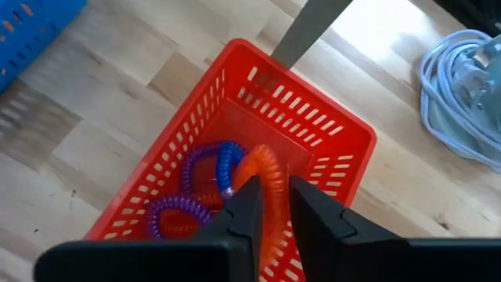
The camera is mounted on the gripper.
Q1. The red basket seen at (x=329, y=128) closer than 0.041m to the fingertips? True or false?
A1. false

